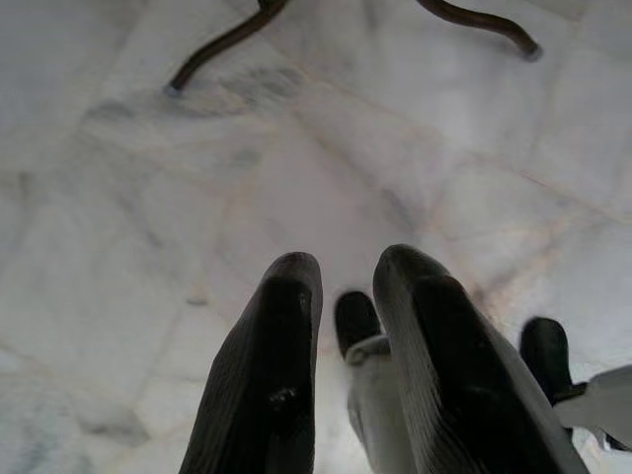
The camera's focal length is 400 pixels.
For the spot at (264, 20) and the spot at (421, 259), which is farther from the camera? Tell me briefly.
The spot at (264, 20) lies farther out.
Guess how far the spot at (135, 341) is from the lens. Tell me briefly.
That's 0.677 m.
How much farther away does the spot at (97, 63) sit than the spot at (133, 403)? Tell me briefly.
Roughly 0.179 m farther from the camera.
